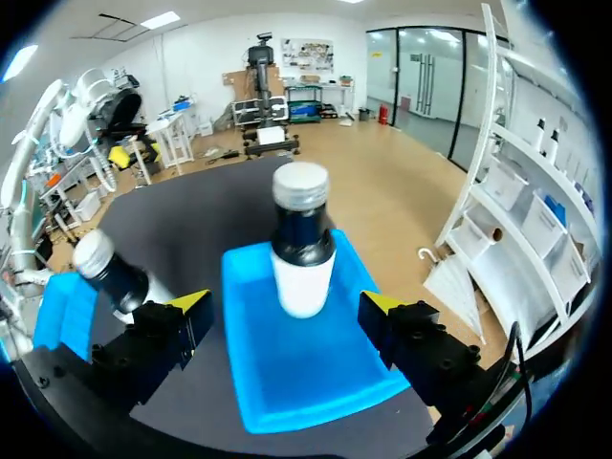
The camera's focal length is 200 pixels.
- I want the one farther from the camera, the bottle seen at 302,241 or the cap seen at 300,184.
- The bottle is more distant.
- What's the actual width across the cap seen at 300,184?
- The cap seen at 300,184: about 41 millimetres.
- Tell me if the bottle seen at 302,241 is wider than 80 millimetres. True or false?
- false
